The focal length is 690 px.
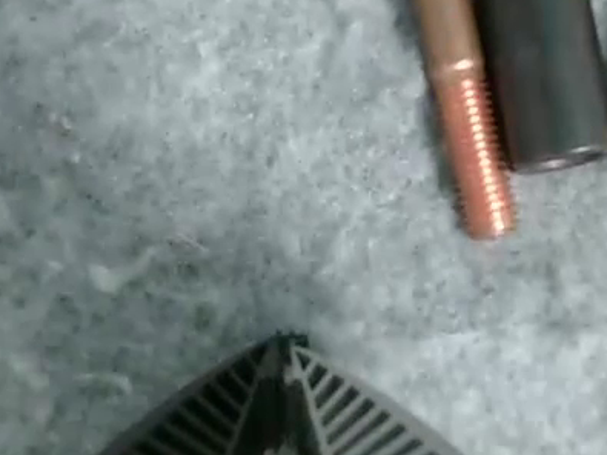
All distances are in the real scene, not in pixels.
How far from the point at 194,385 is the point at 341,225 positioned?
0.038 m

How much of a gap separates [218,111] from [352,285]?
0.132ft

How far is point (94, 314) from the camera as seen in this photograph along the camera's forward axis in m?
0.126

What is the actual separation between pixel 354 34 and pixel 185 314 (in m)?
0.060

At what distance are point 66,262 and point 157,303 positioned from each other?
19 mm

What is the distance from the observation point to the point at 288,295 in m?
0.124

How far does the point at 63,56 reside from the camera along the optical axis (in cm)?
13.3

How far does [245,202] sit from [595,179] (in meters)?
0.062

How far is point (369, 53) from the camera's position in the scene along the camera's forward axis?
0.127 meters

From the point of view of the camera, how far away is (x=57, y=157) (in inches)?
5.14

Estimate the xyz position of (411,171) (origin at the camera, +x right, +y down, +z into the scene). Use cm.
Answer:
(1.9, -1.0, 12.4)

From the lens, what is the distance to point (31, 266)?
0.128 m

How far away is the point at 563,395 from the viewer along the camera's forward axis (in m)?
0.117

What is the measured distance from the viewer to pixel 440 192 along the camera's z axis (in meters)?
0.124

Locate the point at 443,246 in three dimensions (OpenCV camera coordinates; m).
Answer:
(0.025, 0.003, 0.122)

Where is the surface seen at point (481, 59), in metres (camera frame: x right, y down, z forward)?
(0.030, -0.029, 0.119)

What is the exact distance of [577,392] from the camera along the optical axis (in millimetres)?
117
